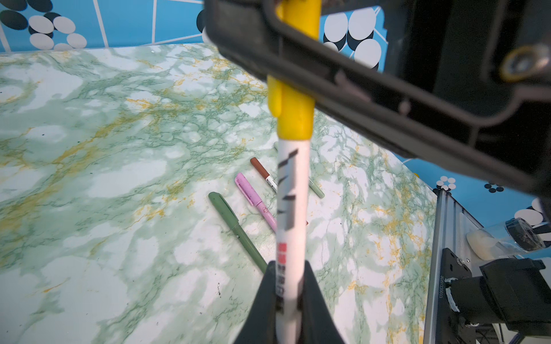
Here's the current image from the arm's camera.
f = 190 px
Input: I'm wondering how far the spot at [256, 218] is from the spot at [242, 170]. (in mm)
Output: approximately 80 millimetres
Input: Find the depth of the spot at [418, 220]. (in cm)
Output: approximately 45.6 centimetres
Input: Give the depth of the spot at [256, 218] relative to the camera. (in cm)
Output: approximately 29.4 centimetres
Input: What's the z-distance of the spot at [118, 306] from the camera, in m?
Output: approximately 0.187 metres
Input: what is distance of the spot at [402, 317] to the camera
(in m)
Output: approximately 0.306 metres
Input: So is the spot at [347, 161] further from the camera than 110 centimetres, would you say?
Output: no
